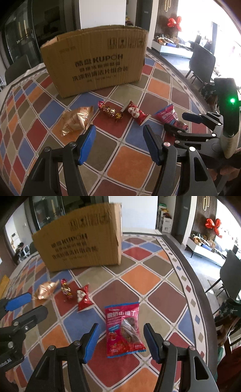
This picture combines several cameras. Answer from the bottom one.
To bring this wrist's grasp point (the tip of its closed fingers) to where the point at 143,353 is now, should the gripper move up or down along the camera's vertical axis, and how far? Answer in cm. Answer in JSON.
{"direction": "down", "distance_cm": 4.3}

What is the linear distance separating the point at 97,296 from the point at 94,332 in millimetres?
91

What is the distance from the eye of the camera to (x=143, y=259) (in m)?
0.230

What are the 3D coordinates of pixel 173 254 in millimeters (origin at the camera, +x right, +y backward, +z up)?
(177, -253, 156)

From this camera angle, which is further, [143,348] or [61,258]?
[61,258]

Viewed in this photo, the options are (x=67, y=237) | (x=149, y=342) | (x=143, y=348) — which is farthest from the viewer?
(x=67, y=237)

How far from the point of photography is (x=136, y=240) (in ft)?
1.009

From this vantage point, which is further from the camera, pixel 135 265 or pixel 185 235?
pixel 185 235

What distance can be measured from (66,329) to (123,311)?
0.110 metres

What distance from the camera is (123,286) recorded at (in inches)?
7.21

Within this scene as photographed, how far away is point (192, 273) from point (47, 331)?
384 millimetres

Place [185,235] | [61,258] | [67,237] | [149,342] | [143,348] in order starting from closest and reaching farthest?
[149,342], [143,348], [67,237], [61,258], [185,235]

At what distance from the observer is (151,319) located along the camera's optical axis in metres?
0.146

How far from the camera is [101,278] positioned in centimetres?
19.8

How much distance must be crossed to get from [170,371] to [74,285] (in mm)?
220

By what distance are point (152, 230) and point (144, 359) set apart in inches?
23.36

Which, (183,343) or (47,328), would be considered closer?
(183,343)

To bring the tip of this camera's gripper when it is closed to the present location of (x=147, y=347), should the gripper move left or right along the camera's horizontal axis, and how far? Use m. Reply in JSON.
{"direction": "right", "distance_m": 0.037}

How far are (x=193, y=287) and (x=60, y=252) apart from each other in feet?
1.110

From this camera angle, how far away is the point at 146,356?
0.379 feet

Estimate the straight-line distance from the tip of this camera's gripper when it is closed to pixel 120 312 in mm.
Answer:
20

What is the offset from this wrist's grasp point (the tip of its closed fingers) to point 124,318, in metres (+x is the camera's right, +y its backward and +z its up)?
(0.003, 0.000, 0.011)

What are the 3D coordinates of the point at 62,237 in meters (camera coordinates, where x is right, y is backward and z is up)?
(-0.129, -0.137, 0.135)

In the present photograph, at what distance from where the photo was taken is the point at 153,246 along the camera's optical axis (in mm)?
276

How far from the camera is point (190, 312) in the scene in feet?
0.477

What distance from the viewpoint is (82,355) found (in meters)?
0.061

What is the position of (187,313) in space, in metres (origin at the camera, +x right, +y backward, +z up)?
(0.126, -0.145, -0.027)
